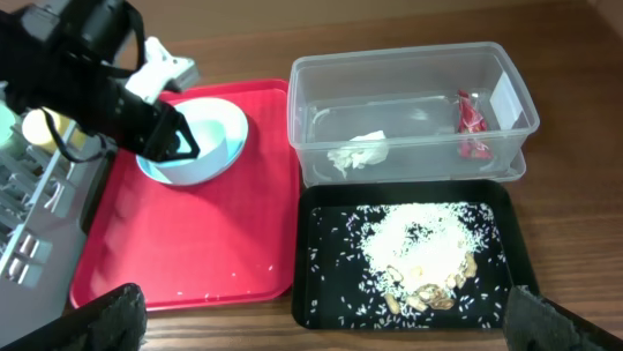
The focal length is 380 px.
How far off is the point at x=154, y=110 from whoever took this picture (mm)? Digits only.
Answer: 416
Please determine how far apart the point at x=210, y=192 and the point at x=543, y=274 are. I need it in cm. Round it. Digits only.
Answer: 45
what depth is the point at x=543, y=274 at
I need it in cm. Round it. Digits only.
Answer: 43
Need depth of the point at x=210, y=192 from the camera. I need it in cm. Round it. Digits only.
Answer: 56
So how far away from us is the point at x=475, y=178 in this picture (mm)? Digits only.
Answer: 510
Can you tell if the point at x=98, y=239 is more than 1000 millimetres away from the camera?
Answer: nope
